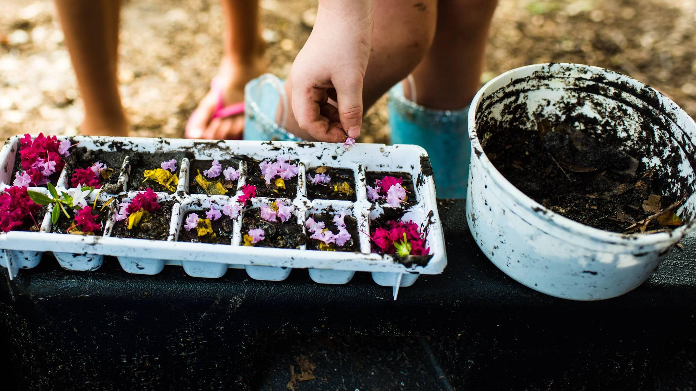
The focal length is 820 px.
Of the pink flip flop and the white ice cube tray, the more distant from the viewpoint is the pink flip flop.
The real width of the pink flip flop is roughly 6.9 centimeters.
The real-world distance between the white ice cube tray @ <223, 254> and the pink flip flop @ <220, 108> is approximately 41.8 centimeters.
